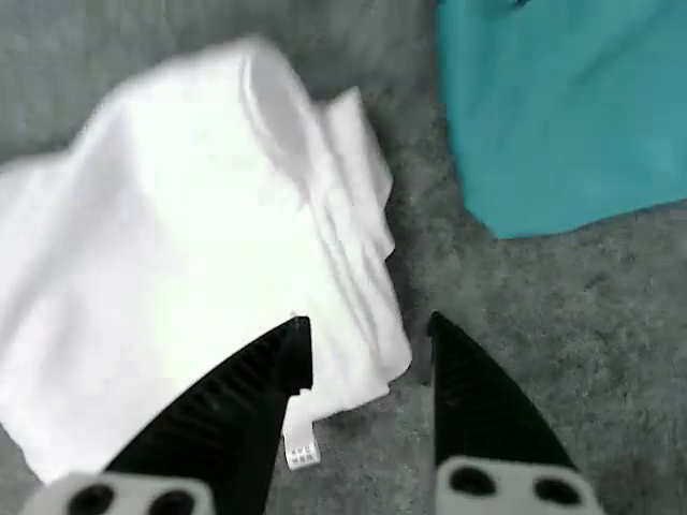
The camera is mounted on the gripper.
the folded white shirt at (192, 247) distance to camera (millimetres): 219
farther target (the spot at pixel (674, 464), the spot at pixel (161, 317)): spot at pixel (674, 464)
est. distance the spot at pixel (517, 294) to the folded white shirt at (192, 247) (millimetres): 155
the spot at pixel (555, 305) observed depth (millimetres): 239
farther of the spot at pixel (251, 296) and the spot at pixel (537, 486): spot at pixel (251, 296)
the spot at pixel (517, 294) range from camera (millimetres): 237
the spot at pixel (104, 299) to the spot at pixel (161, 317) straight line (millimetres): 27
